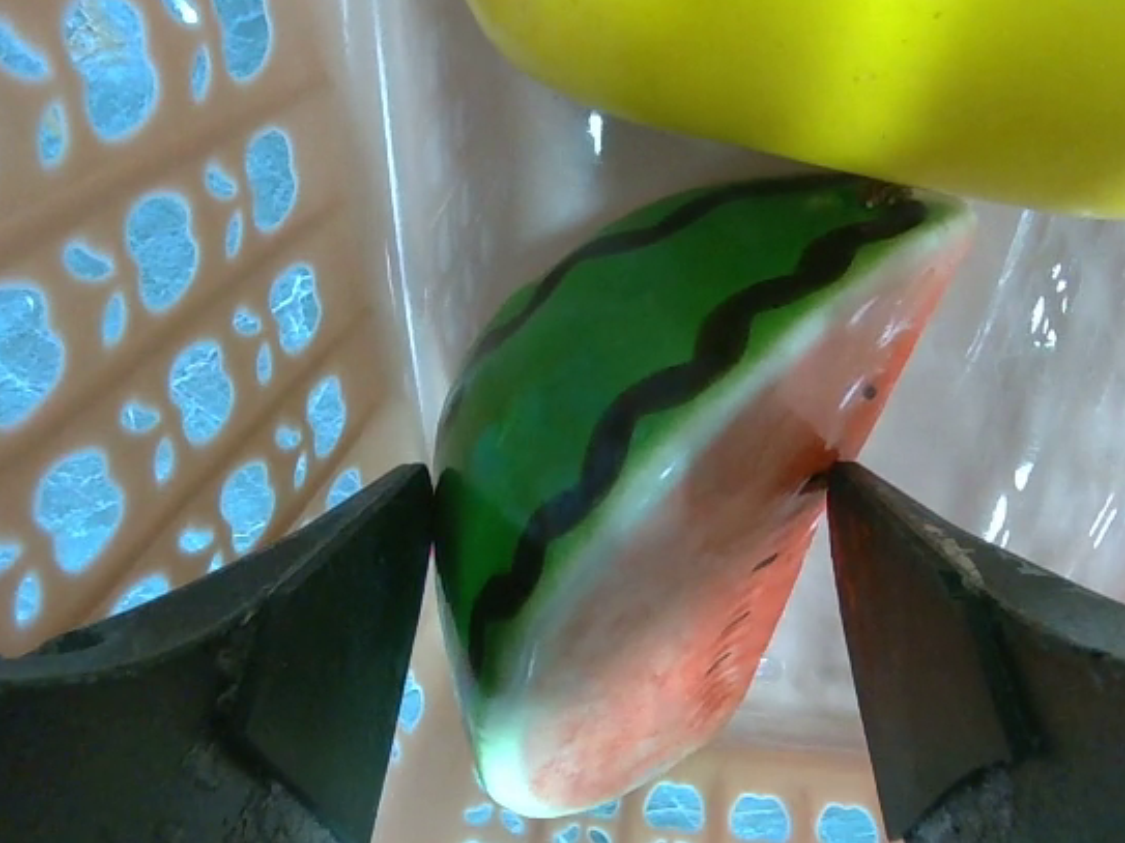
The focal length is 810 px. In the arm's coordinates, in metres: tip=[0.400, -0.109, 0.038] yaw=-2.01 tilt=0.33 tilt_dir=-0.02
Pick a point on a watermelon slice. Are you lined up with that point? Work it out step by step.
Watermelon slice: pixel (649, 407)
Spot straight below the gripper: (627, 473)
Gap right in the image ≈ 0.007 m
Gap up in the image ≈ 0.037 m
Image right, in the arm's axes = (cos(yaw), sin(yaw)) = (cos(-2.01), sin(-2.01)) = (-0.425, -0.905)
Image up, in the arm's axes = (-sin(yaw), cos(yaw)) = (0.905, -0.425)
Move = gap right × image right + gap up × image up = 0.007 × (-0.425, -0.905) + 0.037 × (0.905, -0.425) = (0.031, -0.022) m
New position = tip + move = (0.400, -0.109) + (0.031, -0.022) = (0.431, -0.131) m
Length of the move = √(0.031² + (-0.022)²) = 0.038 m
Lined up (within 0.02 m)? 0.038 ≥ 0.02, so no
